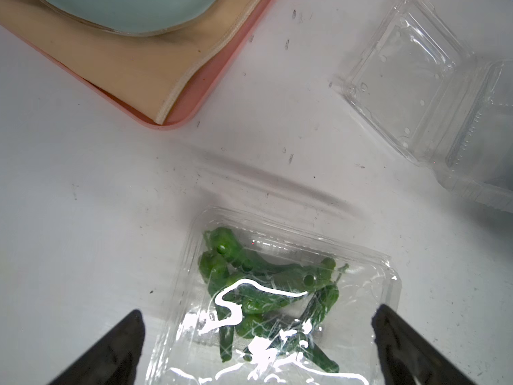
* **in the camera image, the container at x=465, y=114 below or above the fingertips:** Above.
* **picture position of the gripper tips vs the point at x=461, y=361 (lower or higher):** Higher.
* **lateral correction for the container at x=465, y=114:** Right.
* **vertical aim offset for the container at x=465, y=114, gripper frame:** Up 35 mm.
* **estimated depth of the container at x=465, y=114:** 304 mm.
